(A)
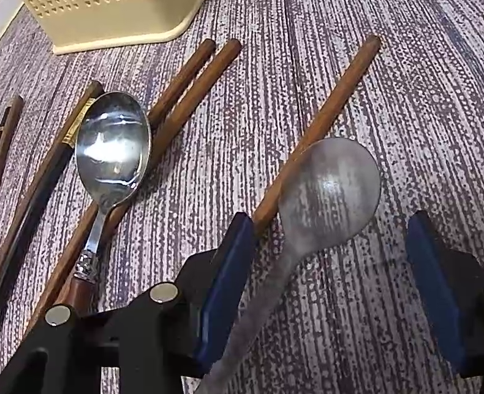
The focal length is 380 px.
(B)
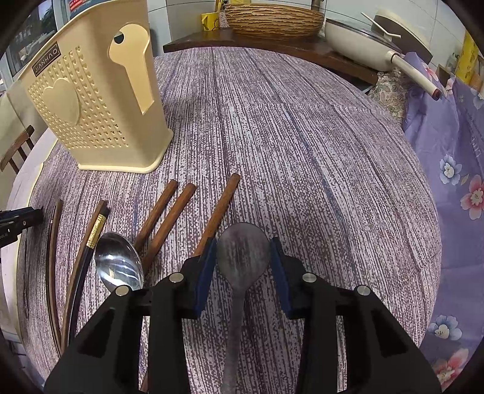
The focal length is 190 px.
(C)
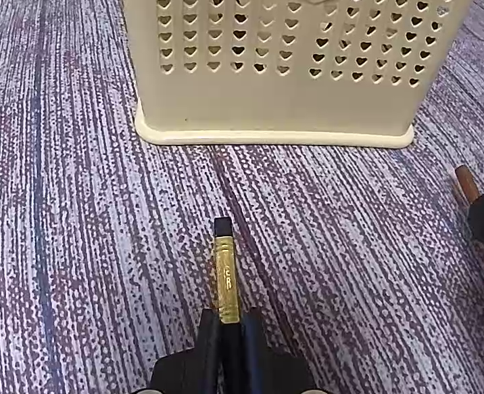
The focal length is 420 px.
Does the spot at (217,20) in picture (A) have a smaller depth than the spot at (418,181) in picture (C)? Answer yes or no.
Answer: no
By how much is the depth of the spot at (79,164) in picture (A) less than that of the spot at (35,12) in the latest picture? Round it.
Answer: 9 cm
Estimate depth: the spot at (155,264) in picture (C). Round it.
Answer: 14 cm
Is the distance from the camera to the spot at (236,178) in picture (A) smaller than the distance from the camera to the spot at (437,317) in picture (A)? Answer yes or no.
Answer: no
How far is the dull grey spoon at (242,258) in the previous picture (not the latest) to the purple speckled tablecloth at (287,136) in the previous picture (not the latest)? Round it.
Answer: 14 cm
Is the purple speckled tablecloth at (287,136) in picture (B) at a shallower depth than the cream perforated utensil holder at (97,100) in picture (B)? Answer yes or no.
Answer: no
